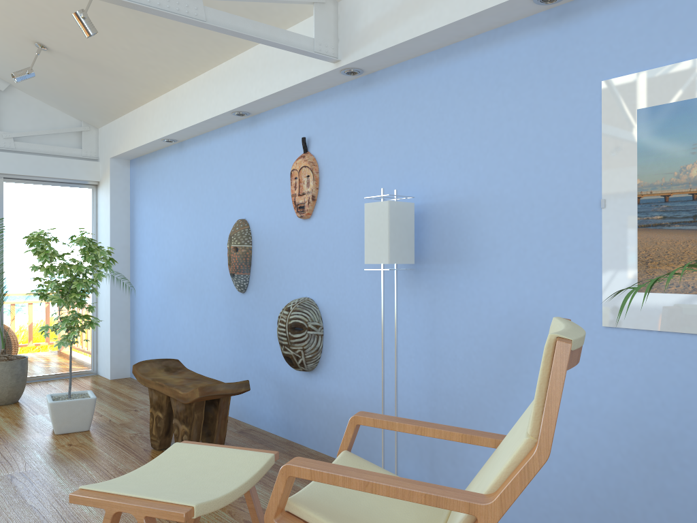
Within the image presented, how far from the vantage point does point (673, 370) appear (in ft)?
6.95

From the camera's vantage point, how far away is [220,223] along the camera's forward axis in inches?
183

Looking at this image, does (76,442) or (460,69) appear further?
(76,442)

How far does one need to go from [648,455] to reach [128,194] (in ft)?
17.5

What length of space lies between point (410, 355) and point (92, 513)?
168 centimetres

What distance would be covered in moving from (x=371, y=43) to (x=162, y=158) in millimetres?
3076

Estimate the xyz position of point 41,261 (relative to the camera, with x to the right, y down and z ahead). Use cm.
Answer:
(-197, 0, 389)

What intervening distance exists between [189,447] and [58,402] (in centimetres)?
209

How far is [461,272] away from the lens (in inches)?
112

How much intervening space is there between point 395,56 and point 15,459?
10.4 feet

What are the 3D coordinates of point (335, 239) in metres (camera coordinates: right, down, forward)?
(-0.08, -0.13, 3.57)

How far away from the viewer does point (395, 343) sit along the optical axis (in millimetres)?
3008

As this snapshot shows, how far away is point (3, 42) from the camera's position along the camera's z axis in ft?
16.1

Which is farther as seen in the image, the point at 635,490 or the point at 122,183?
the point at 122,183

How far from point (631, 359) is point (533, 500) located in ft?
2.50

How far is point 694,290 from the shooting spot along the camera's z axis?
206 cm

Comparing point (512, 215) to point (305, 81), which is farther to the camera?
point (305, 81)

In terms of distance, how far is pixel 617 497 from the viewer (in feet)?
7.45

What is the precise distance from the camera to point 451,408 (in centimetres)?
289

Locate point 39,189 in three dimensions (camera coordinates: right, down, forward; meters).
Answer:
(-3.05, -0.71, 5.97)

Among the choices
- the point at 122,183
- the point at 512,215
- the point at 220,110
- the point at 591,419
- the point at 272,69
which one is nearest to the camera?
the point at 591,419

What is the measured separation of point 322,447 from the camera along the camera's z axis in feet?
12.0

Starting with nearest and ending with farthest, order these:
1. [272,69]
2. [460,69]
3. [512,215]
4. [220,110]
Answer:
[512,215] → [460,69] → [272,69] → [220,110]
